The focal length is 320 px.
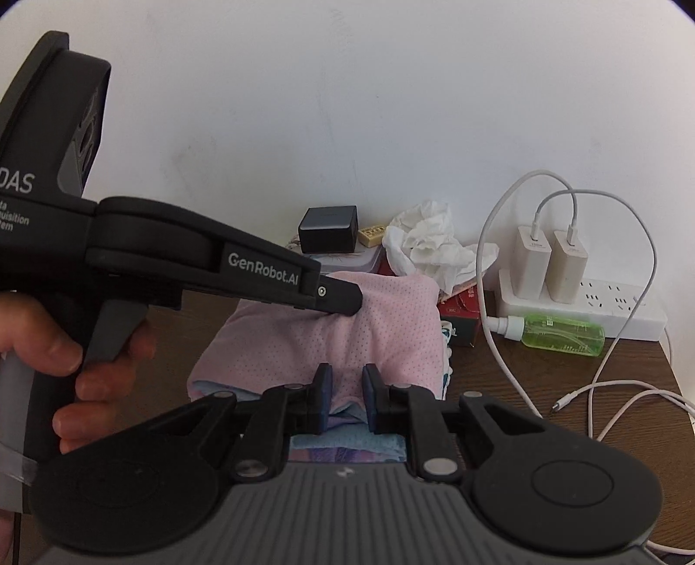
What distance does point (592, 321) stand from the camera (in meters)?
0.25

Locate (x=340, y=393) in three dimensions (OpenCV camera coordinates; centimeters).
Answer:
(-0.3, 4.2, 13.4)

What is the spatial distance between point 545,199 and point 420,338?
0.20 m

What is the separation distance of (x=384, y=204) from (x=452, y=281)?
12.7 centimetres

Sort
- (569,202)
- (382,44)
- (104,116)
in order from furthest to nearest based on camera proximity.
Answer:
(104,116) → (569,202) → (382,44)

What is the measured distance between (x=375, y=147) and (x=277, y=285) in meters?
0.25

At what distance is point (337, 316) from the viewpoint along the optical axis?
0.504 ft

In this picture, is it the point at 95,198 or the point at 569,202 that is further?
the point at 95,198

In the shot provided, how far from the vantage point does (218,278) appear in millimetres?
86

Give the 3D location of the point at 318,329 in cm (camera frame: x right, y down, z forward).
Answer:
(-1.4, 1.6, 15.4)

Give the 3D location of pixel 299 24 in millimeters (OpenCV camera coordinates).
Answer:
(-47, -269, 238)

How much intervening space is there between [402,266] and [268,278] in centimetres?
18.7

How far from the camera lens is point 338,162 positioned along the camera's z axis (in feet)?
1.06

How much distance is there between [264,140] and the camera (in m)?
0.33

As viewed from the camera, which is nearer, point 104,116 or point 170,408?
point 170,408

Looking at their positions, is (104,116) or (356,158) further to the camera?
(104,116)

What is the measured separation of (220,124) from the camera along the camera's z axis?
33.2 centimetres

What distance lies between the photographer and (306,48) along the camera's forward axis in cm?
25.3

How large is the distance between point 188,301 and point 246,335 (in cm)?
28.3

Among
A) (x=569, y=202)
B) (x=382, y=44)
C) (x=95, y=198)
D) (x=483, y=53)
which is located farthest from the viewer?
(x=95, y=198)

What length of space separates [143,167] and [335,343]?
0.46 m

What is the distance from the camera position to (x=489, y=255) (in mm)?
292

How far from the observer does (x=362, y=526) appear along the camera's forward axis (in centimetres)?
4.1
